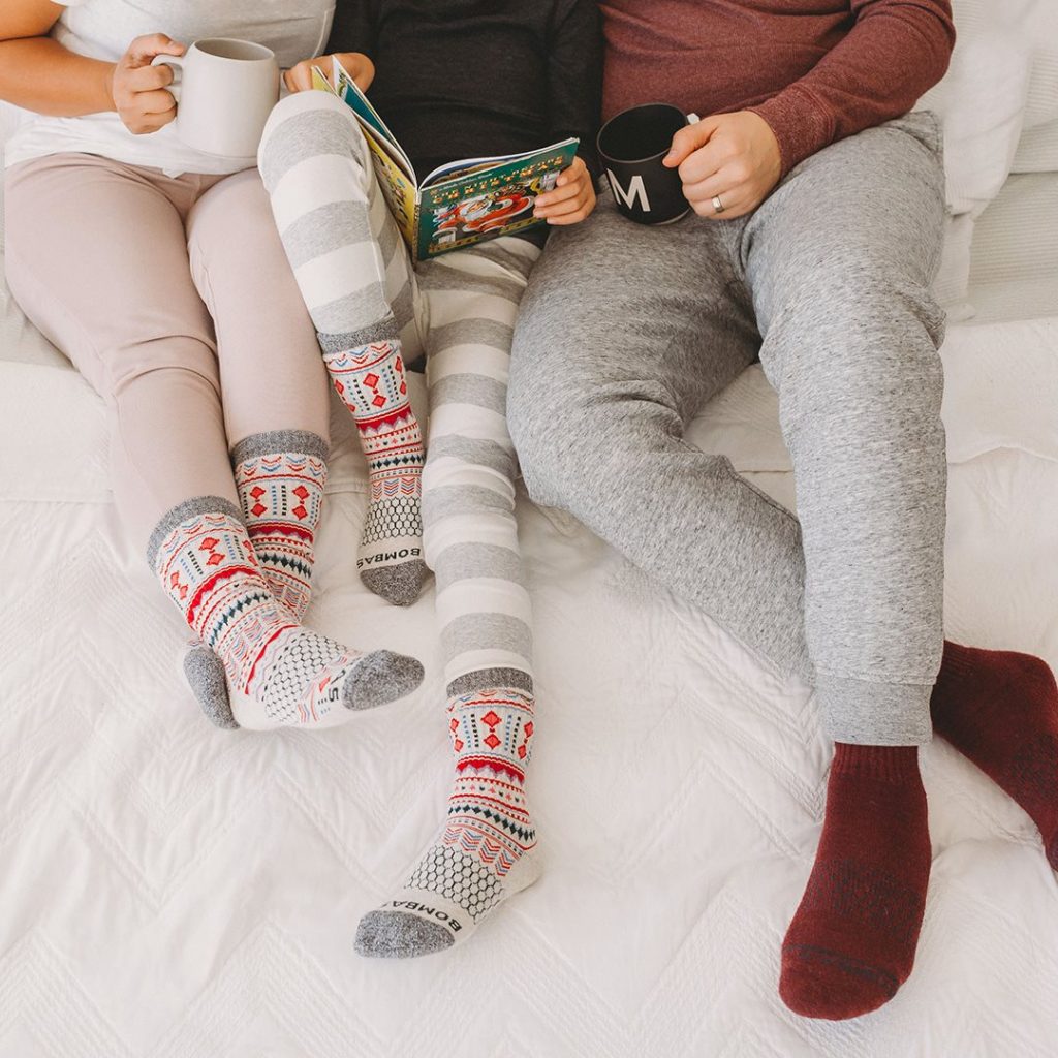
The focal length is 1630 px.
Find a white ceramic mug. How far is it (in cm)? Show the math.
Location: (223, 94)
Opposite edges: (222, 37), (224, 156)
Span in the image = √((224 − 222)² + (156 − 37)²) = 119 px
True span ≈ 9.6 cm
Depth = focal length × true span / span in the image = 1630 × 9.6 / 119 = 131.5 cm
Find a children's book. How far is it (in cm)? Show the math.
Location: (452, 184)
Opposite edges: (312, 83), (545, 222)
Span in the image = √((545 − 312)² + (222 − 83)²) = 271 px
True span ≈ 22.4 cm
Depth = focal length × true span / span in the image = 1630 × 22.4 / 271 = 134.7 cm
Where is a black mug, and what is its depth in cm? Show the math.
Location: (644, 162)
Opposite edges: (638, 106), (651, 223)
Span in the image = √((651 − 638)² + (223 − 106)²) = 118 px
True span ≈ 9.8 cm
Depth = focal length × true span / span in the image = 1630 × 9.8 / 118 = 135.4 cm
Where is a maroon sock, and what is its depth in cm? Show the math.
Location: (862, 887)
Opposite edges: (832, 1018), (893, 747)
Span in the image = √((893 − 832)² + (1018 − 747)²) = 278 px
True span ≈ 19.3 cm
Depth = focal length × true span / span in the image = 1630 × 19.3 / 278 = 113.2 cm
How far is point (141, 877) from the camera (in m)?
1.173
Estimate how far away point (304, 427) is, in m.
1.322
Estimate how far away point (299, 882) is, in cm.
117.3
